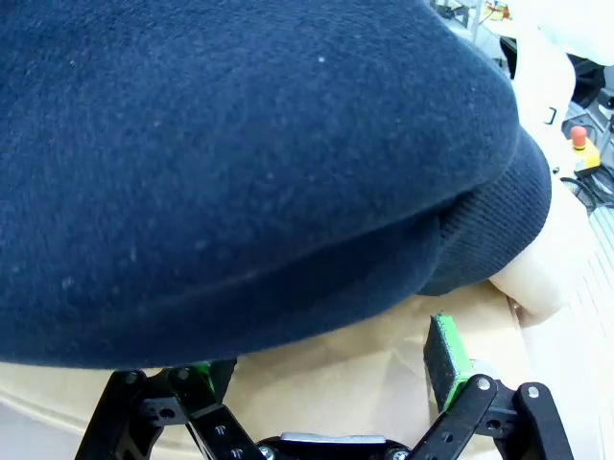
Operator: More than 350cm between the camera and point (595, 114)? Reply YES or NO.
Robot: NO
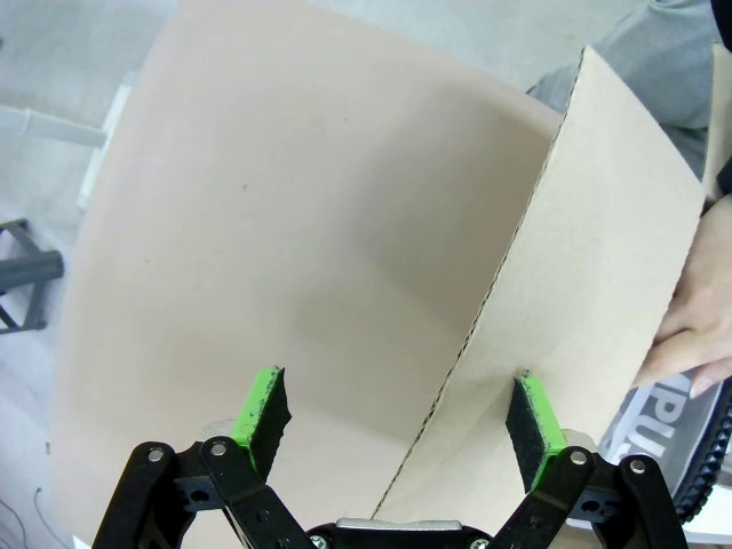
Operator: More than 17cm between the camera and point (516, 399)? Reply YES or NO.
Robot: NO
